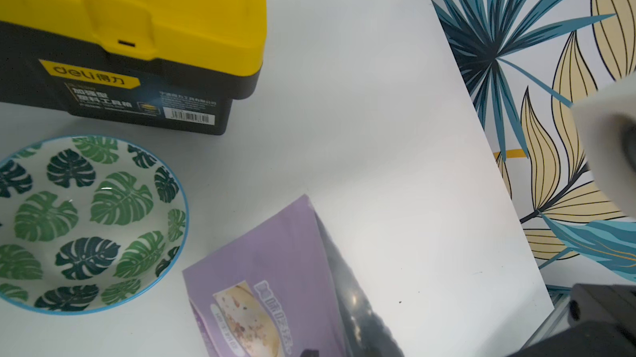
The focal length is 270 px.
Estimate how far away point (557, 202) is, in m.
0.51
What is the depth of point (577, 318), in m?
0.11
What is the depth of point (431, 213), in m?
0.42
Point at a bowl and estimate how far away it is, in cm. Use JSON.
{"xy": [76, 219], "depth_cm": 22.4}
